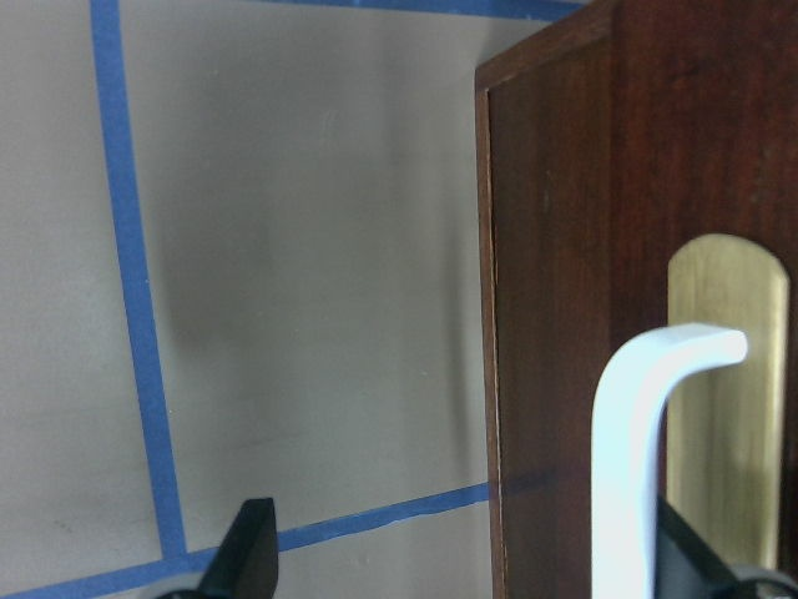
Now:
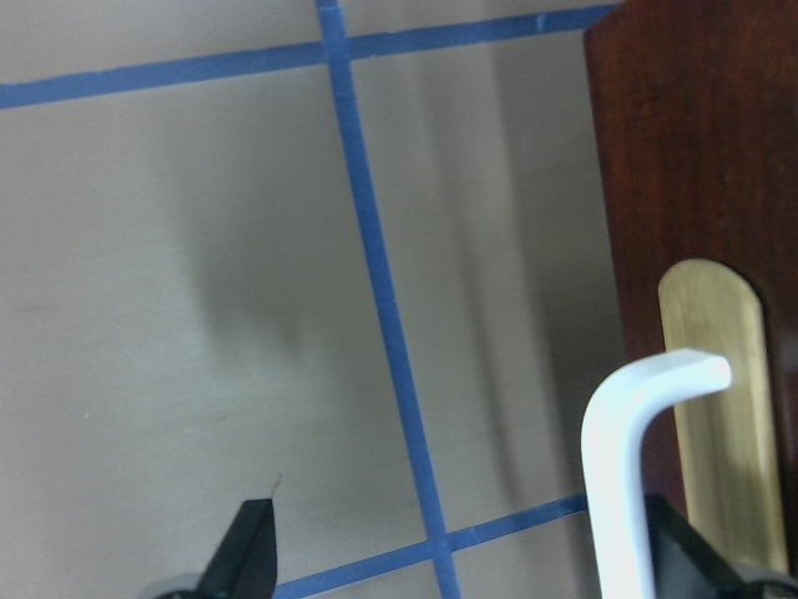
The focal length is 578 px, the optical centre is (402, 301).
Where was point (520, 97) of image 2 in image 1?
[324, 74]
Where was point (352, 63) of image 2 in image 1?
[122, 1]
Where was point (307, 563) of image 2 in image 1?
[4, 580]
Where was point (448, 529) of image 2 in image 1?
[189, 548]
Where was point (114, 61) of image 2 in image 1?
out of view
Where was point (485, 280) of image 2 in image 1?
[262, 271]
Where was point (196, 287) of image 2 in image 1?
out of view
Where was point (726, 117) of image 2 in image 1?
moved
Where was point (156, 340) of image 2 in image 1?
out of view
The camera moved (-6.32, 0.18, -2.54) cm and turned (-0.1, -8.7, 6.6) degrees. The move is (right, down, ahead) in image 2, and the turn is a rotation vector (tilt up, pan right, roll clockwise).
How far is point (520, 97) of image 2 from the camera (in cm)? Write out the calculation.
Match in image 1: (324, 74)
Lens distortion: small
Without the rotation = (324, 74) rotated by (0.1, 8.7, -6.6) degrees = (387, 81)
Shift in x = 387 - 520 = -133 px
Pixels from centre = 387 - 402 = -15 px
Depth = (focal length * move right - pixels from centre * move ahead) / shift = (578 * (-6.32) - (-15) * (-2.54)) / (-133) = (-3652.96 - 38.1) / (-133) = -3691.06 / (-133) = 27.8 cm
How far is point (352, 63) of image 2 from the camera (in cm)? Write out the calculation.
Match in image 1: (122, 1)
Lens distortion: small
Without the rotation = (122, 1) rotated by (0.1, 8.7, -6.6) degrees = (193, 46)
Shift in x = 193 - 352 = -159 px
Pixels from centre = 193 - 402 = -209 px
Depth = (focal length * move right - pixels from centre * move ahead) / shift = (578 * (-6.32) - (-209) * (-2.54)) / (-159) = (-3652.96 - 530.86) / (-159) = -4183.82 / (-159) = 26.3 cm
